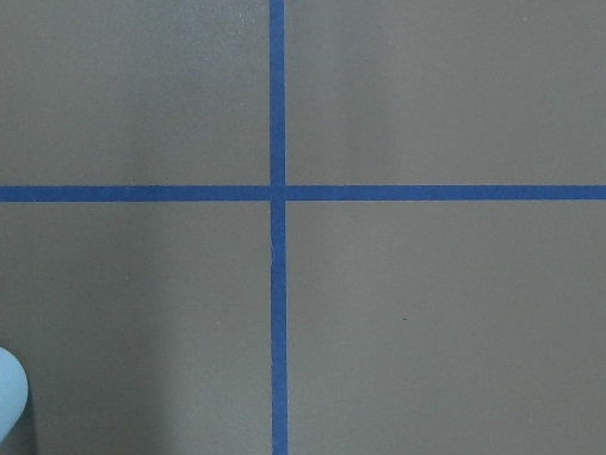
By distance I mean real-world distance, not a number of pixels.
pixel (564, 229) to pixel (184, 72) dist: 277 mm
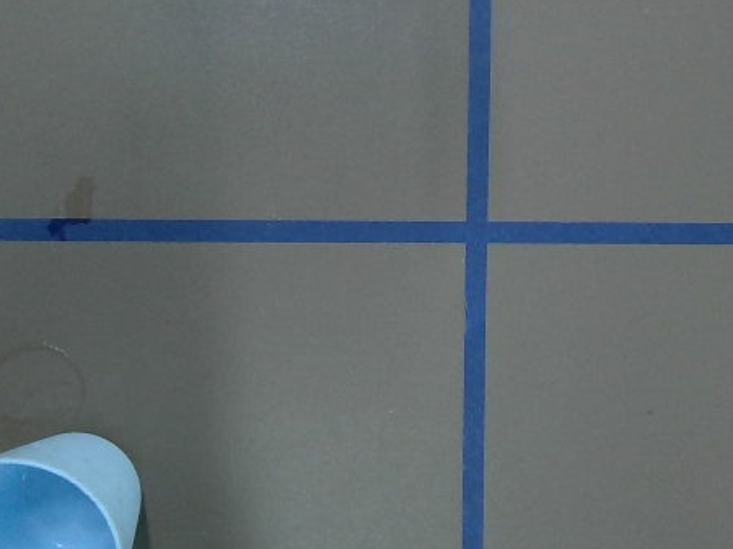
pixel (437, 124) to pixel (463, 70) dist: 27 mm
